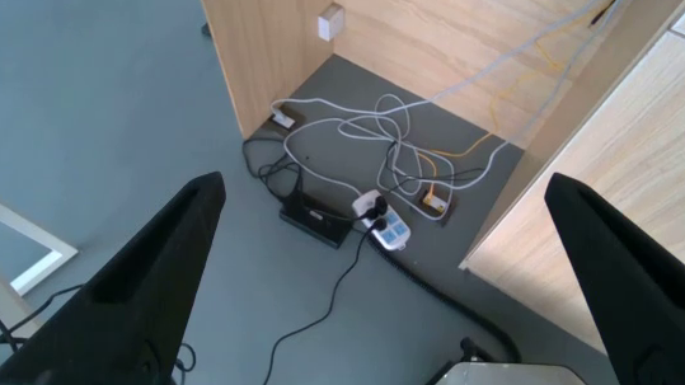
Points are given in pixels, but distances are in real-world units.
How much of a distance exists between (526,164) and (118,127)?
1.056 meters

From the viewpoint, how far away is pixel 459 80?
114.6 centimetres

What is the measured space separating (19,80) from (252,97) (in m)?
0.705

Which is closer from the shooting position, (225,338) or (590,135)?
(590,135)

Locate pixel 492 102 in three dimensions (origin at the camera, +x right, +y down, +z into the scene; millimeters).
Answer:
(405, -242, 1133)

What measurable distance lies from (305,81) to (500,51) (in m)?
0.555

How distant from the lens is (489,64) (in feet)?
3.474

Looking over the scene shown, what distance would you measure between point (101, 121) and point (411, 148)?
85.9cm

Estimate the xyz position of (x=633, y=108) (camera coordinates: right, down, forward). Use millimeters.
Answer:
(349, -101, 499)

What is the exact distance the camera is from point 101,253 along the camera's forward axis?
1.027 meters

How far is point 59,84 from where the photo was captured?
4.138 feet

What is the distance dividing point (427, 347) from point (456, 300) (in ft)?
0.434

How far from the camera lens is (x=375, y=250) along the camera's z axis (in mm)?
1059

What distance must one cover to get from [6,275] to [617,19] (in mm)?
1417

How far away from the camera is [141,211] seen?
1.086 meters

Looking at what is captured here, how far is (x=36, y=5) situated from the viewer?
4.635 ft

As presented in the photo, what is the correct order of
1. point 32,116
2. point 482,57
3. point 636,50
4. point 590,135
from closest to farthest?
point 636,50 → point 590,135 → point 482,57 → point 32,116

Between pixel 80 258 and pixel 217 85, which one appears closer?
pixel 80 258

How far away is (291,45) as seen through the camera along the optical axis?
3.740 ft

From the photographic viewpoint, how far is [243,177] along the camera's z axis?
1138 mm

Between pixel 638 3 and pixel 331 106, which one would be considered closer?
pixel 638 3

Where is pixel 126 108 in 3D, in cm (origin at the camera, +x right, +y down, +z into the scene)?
(-60.6, -23.6, 123.0)

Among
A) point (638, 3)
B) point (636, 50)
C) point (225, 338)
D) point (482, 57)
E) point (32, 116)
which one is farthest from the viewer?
point (32, 116)
